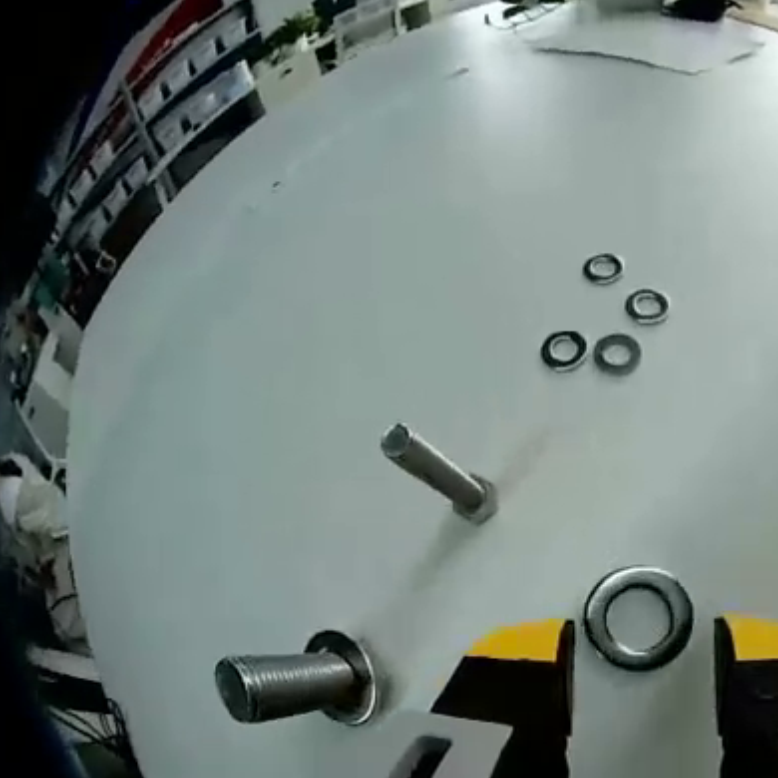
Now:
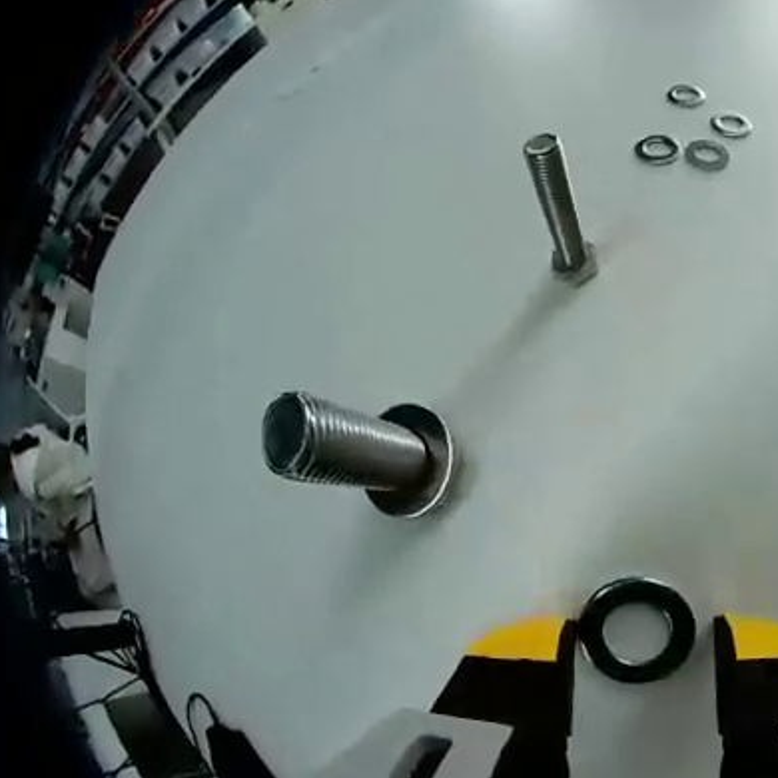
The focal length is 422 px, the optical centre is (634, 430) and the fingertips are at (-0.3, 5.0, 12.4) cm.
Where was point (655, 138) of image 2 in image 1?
[563, 335]
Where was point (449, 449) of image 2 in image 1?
[372, 676]
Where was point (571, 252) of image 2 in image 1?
[466, 500]
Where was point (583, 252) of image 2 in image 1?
[480, 495]
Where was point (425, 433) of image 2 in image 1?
[350, 655]
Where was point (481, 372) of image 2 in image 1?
[398, 601]
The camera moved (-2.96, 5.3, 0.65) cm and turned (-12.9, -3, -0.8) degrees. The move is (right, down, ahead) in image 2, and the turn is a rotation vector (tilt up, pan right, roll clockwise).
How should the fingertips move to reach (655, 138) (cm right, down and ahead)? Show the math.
Same point in image 1: (563, 335)
Lens distortion: too large to triangulate
Depth by eye ≈ 16.1 cm
Right of the camera ≈ 1.0 cm
Down from the camera ≈ -13.5 cm
From the fingertips = (right, down, depth) − fingertips = (1.0, -13.5, 16.1) − (-0.3, 5.0, 12.4) = (1.3, -18.5, 3.7) cm
Between the fingers? no
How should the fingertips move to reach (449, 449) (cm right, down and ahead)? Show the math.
Same point in image 1: (372, 676)
Lens distortion: too large to triangulate
Depth by eye ≈ 13.0 cm
Right of the camera ≈ -6.1 cm
Down from the camera ≈ 0.6 cm
From the fingertips = (right, down, depth) − fingertips = (-6.1, 0.6, 13.0) − (-0.3, 5.0, 12.4) = (-5.8, -4.4, 0.6) cm
Between the fingers? no
